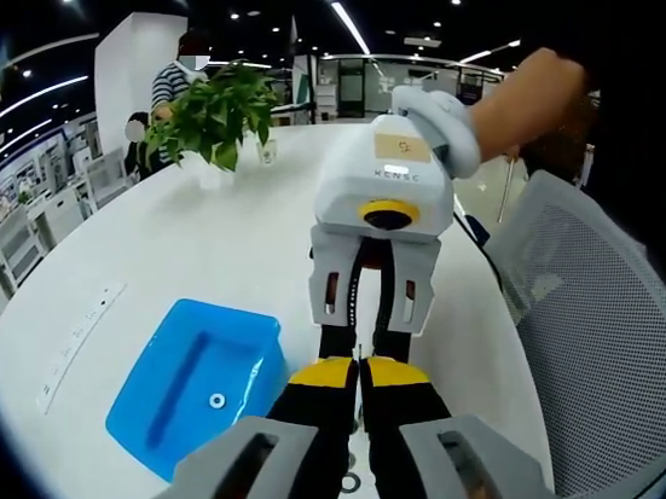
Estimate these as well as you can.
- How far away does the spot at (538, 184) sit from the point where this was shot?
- Maybe 272 millimetres.
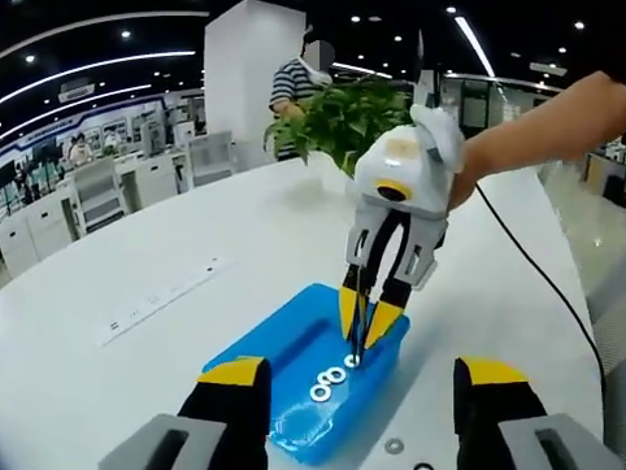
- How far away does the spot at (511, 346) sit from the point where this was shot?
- Maybe 236 millimetres.
